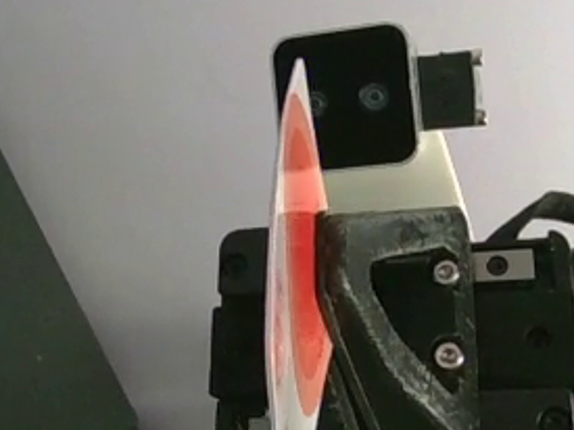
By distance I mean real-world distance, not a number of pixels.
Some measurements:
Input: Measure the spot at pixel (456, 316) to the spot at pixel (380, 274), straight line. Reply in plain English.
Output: Close to 0.021 meters.
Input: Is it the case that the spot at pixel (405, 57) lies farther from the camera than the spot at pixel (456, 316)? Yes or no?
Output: yes
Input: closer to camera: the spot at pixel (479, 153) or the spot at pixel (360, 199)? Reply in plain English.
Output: The nearer one is the spot at pixel (360, 199).
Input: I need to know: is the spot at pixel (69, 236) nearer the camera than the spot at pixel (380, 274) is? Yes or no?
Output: no
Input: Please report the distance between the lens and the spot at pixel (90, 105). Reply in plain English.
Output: About 0.802 meters.
